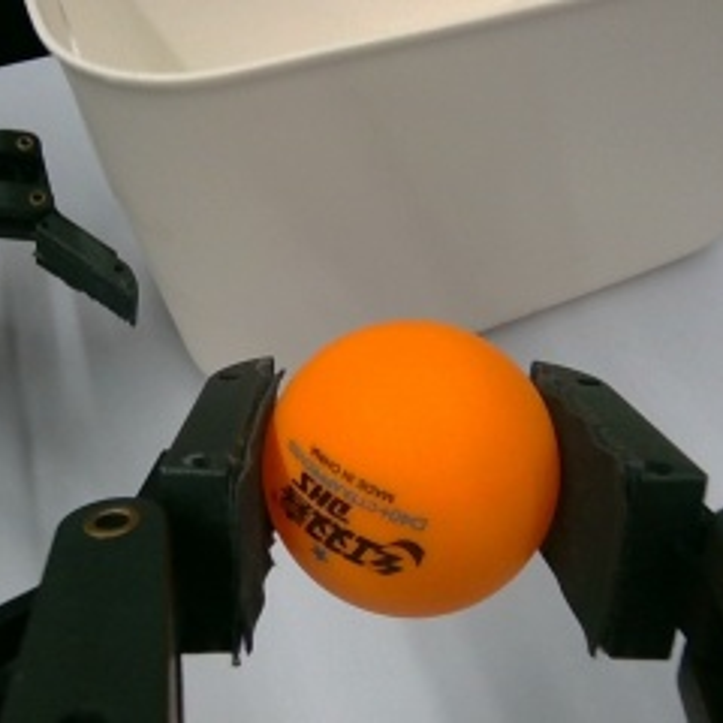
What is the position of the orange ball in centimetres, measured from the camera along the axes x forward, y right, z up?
(6.3, 0.7, -0.9)
